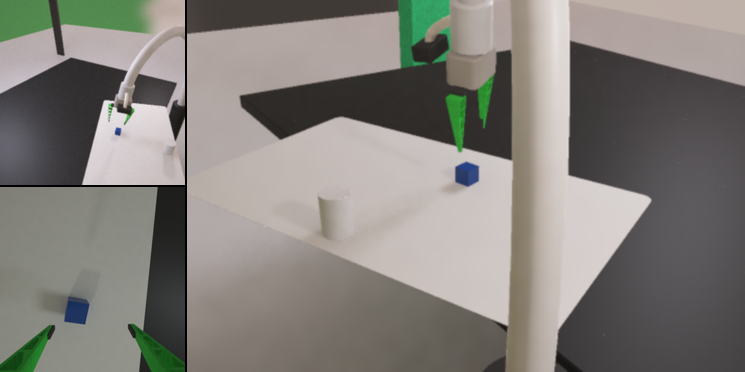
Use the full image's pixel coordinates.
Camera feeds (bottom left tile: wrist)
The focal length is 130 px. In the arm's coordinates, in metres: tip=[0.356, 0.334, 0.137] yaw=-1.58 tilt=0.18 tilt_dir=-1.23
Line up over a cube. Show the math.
Cube: at (76, 310)
Where the gripper would land: (85, 313)
Error right in the image ≈ -0.011 m
Error up in the image ≈ 0.003 m
Image right, in the arm's axes = (cos(yaw), sin(yaw)) = (cos(-1.58), sin(-1.58)) = (-0.009, -1.000)
Image up, in the arm's axes = (-sin(yaw), cos(yaw)) = (1.000, -0.009)
Move = error right × image right + error up × image up = -0.011 × (-0.009, -1.000) + 0.003 × (1.000, -0.009) = (0.003, 0.011) m
Target = tip + move = (0.356, 0.334) + (0.003, 0.011) = (0.359, 0.345) m
Distance to move = √(0.003² + 0.011²) = 0.011 m
Lined up before the move (within 0.02 m)? 0.011 < 0.02, so yes
